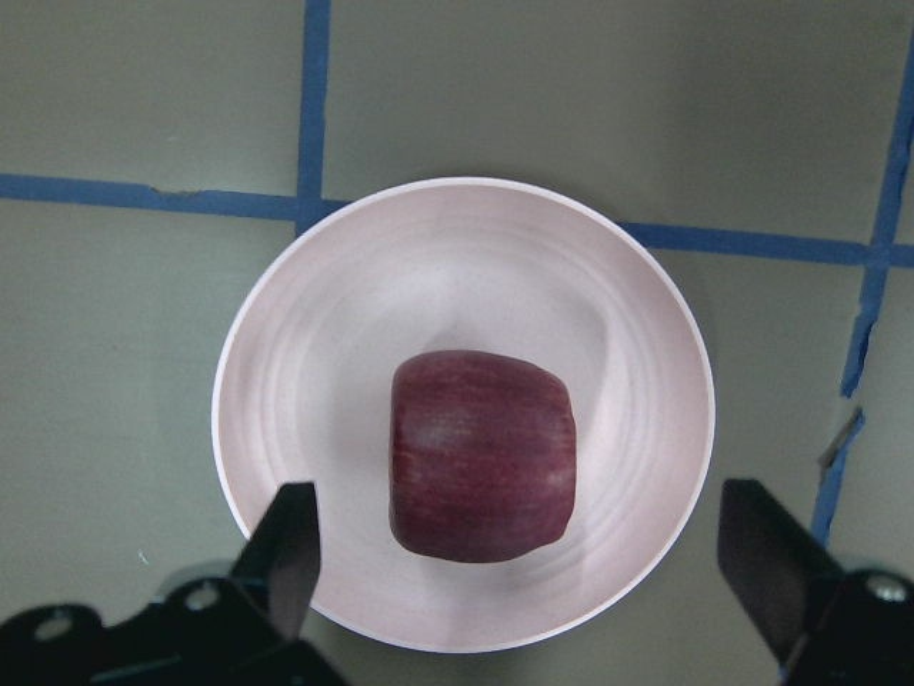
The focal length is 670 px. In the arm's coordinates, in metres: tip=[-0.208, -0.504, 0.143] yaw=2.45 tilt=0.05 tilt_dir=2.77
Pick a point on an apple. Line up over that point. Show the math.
Apple: at (483, 458)
Going straight down, the gripper lands at: (500, 430)
Error right in the picture ≈ -0.006 m
Error up in the picture ≈ -0.007 m
Picture right, in the arm's axes = (cos(yaw), sin(yaw)) = (cos(2.45), sin(2.45)) = (-0.770, 0.638)
Picture up, in the arm's axes = (-sin(yaw), cos(yaw)) = (-0.638, -0.770)
Move = error right × picture right + error up × picture up = -0.006 × (-0.770, 0.638) + (-0.007) × (-0.638, -0.770) = (0.009, 0.002) m
Target = tip + move = (-0.208, -0.504) + (0.009, 0.002) = (-0.199, -0.502) m
Length of the move = √(0.009² + 0.002²) = 0.009 m
Lined up before moving (within 0.02 m)? 0.009 < 0.02, so yes
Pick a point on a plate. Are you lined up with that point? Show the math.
Plate: at (493, 265)
Going straight down, the gripper lands at: (500, 430)
Error right in the picture ≈ 0.002 m
Error up in the picture ≈ 0.047 m
Picture right, in the arm's axes = (cos(yaw), sin(yaw)) = (cos(2.45), sin(2.45)) = (-0.770, 0.638)
Picture up, in the arm's axes = (-sin(yaw), cos(yaw)) = (-0.638, -0.770)
Move = error right × picture right + error up × picture up = 0.002 × (-0.770, 0.638) + 0.047 × (-0.638, -0.770) = (-0.032, -0.035) m
Target = tip + move = (-0.208, -0.504) + (-0.032, -0.035) = (-0.240, -0.539) m
Length of the move = √((-0.032)² + (-0.035)²) = 0.047 m
Lined up (within 0.02 m)? 0.047 ≥ 0.02, so no
